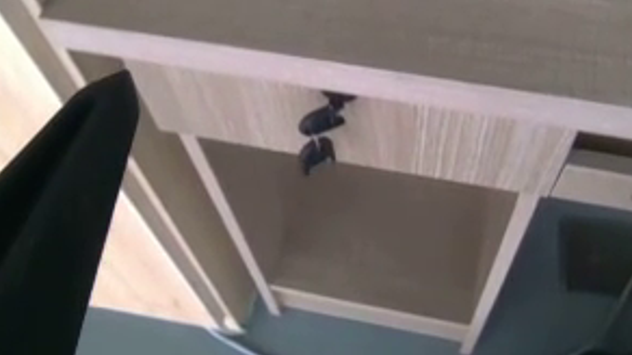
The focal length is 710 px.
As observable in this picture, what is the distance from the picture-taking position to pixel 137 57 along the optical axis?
1.400 ft

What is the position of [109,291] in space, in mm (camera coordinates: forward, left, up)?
(896, 258, -141)

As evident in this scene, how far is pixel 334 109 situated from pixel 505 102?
0.10 metres

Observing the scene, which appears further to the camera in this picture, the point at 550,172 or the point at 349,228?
the point at 349,228

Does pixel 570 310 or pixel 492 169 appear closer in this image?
pixel 492 169

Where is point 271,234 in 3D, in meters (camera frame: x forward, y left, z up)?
(0.899, 0.056, -0.072)

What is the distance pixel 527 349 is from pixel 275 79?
744mm

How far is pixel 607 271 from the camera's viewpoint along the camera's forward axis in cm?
104.7

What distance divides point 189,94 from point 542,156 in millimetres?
240

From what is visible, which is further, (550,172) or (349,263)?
(349,263)

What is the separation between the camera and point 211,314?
0.92 metres

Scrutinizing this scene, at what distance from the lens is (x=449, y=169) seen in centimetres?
49.8

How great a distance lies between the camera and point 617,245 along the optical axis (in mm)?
1062

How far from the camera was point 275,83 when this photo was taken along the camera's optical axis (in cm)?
44.3

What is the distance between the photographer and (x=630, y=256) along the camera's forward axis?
105.4cm

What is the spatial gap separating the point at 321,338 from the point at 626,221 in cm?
50.5

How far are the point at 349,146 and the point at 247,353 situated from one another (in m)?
0.63

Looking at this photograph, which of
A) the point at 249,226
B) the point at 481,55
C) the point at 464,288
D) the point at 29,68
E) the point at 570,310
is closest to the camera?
the point at 481,55

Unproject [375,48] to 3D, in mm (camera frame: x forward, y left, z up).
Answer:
(389, -33, 72)

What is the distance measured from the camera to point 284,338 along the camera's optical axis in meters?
1.05

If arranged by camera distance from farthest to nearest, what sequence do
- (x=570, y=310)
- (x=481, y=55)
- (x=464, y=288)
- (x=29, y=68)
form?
(x=570, y=310)
(x=464, y=288)
(x=29, y=68)
(x=481, y=55)

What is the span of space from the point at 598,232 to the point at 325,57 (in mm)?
823

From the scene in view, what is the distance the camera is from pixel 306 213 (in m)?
0.99
